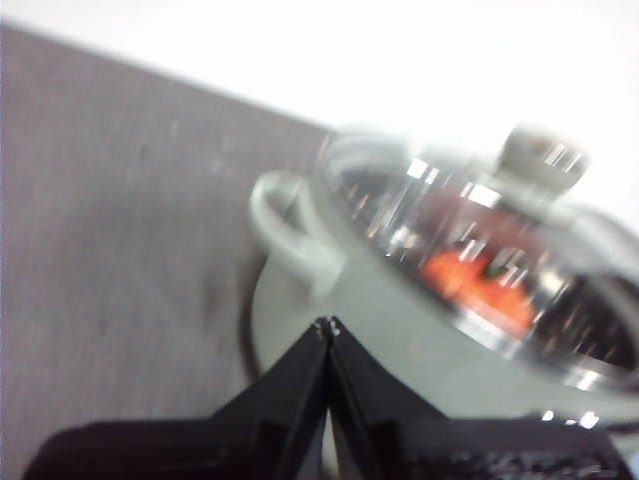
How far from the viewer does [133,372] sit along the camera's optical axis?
10.61 inches

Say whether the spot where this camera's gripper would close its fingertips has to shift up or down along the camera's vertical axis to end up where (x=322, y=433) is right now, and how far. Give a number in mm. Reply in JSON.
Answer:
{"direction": "down", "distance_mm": 22}

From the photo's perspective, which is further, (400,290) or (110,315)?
(110,315)

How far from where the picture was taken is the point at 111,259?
337 mm

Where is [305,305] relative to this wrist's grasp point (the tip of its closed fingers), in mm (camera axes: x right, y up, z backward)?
(-11, -7, -105)

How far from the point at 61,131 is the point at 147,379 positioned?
1.027ft

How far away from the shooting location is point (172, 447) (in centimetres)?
5.3

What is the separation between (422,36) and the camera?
771mm

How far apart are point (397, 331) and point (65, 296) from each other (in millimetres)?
220

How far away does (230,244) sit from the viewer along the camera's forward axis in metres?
0.41

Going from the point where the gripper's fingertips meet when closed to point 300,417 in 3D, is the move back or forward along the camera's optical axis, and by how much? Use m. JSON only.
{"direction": "back", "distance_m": 0.050}

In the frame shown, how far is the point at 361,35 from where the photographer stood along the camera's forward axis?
0.74 metres

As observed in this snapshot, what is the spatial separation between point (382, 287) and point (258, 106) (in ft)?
2.04

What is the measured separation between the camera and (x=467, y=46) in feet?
2.63

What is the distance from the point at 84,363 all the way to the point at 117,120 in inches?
13.85

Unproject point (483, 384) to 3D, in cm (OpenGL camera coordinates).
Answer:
(6.7, -6.2, -19.5)

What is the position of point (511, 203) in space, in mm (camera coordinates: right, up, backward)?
(110, 22, -270)

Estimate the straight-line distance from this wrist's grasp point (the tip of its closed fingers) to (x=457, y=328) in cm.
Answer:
7.8

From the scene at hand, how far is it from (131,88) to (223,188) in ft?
0.81

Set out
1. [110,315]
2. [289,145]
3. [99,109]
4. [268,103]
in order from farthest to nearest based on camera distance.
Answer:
[268,103]
[289,145]
[99,109]
[110,315]

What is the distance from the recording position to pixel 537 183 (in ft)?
0.83

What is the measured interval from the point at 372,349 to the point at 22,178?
0.33 meters

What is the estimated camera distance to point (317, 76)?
2.510 feet

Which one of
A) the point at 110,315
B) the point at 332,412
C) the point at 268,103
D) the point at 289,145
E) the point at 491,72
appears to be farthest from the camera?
the point at 491,72

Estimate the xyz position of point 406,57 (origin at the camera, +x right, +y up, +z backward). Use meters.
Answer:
(0.138, 0.316, -0.785)

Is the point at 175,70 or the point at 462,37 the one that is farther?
the point at 462,37
